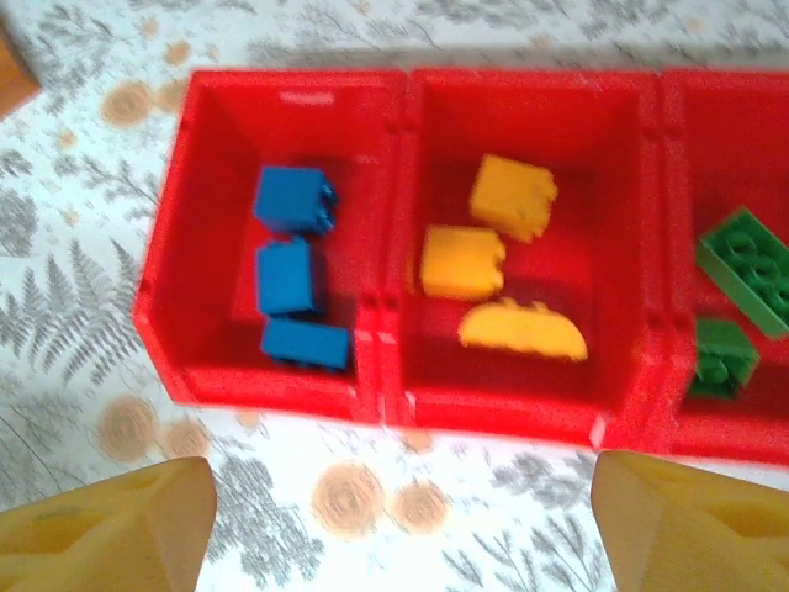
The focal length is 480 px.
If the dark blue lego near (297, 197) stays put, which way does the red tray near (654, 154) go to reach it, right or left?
Left.
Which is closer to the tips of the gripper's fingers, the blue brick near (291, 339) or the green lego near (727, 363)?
The blue brick.
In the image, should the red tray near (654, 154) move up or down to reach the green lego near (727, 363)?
Down.
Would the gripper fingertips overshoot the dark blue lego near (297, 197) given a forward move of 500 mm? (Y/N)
Y.
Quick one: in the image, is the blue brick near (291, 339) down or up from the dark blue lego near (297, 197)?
Down.
